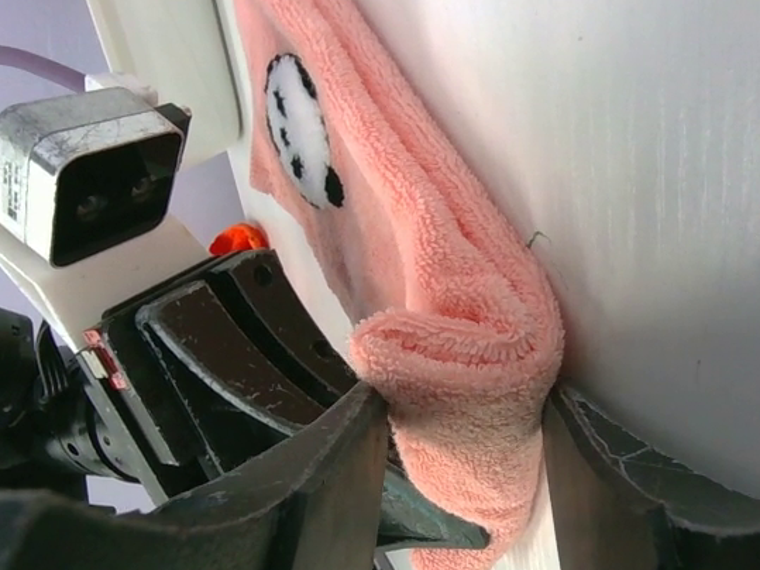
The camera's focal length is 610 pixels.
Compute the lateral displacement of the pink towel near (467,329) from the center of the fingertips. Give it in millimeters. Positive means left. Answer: -1
